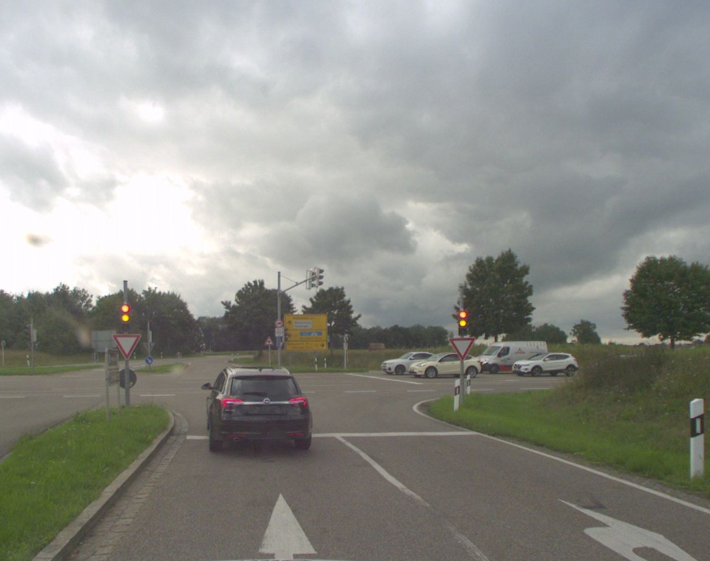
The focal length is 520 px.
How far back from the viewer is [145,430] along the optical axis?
9253mm

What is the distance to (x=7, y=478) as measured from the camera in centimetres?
528

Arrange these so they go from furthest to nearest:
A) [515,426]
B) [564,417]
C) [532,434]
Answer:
[564,417], [515,426], [532,434]

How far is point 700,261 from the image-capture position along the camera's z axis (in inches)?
2278

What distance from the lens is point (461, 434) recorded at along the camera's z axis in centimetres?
1134

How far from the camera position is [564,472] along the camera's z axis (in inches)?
294

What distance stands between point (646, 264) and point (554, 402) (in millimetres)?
50670

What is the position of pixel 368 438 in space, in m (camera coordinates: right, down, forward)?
(0.21, 3.11, 10.28)

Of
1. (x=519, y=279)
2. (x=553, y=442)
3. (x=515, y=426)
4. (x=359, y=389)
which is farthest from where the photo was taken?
(x=519, y=279)

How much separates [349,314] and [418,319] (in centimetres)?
4104

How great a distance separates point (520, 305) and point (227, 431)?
4802cm

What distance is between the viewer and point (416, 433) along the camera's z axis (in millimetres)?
11231

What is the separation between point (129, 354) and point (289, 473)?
9261mm

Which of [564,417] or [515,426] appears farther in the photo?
[564,417]

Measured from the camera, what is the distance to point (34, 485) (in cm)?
516

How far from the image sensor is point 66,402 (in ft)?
55.4

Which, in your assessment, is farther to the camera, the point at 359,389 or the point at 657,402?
the point at 359,389

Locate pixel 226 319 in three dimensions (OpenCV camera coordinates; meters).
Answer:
(-17.95, 5.16, 69.84)

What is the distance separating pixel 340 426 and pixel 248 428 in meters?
4.39

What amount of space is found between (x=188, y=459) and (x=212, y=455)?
1.94 feet

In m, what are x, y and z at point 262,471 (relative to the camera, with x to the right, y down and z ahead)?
(-1.44, 2.91, 7.67)

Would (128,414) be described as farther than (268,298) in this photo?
No

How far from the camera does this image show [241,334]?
66628 millimetres
